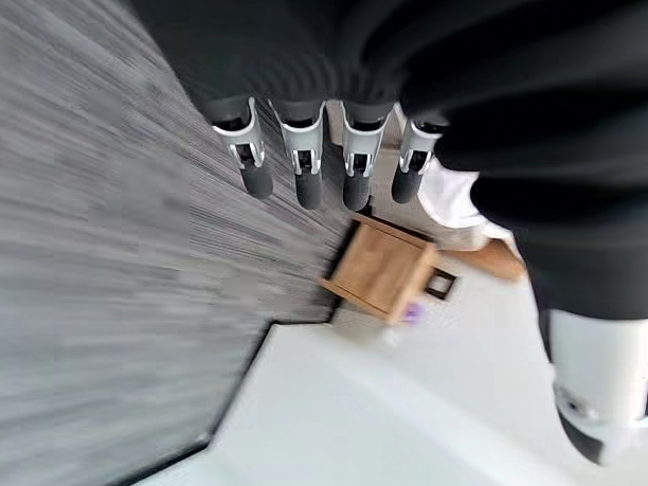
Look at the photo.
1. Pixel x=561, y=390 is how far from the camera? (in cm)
17.1 cm.
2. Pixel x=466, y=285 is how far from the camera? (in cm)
144.7 cm.
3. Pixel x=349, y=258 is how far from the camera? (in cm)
140.5 cm.
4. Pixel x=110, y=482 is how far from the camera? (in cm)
97.6 cm.
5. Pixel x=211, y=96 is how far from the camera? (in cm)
8.3 cm.
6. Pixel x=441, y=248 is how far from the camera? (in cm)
137.6 cm.
